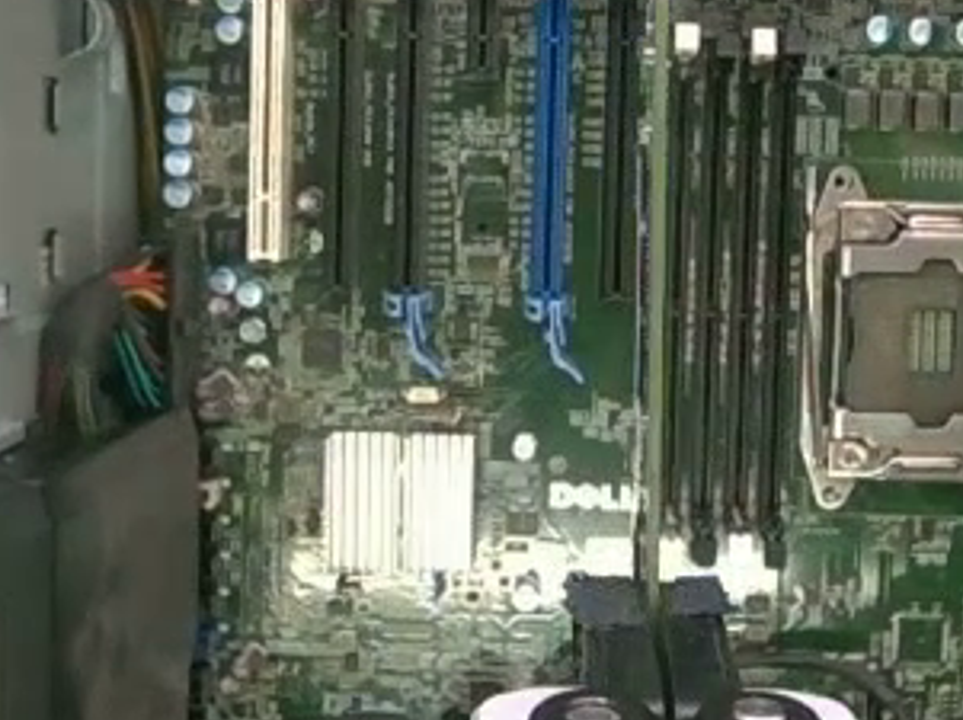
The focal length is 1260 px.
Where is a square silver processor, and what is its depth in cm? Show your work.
Pixel: (935, 382)
Endpoints: (928, 206), (937, 478)
Size in pixels = √((937 − 928)² + (478 − 206)²) = 272 px
Physical size ≈ 8.1 cm
Distance from the camera = focal length × physical size ÷ size in pixels = 1260 × 8.1 ÷ 272 = 37.5 cm
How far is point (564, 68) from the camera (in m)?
0.37
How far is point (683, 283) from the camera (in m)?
0.38
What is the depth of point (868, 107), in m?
0.37
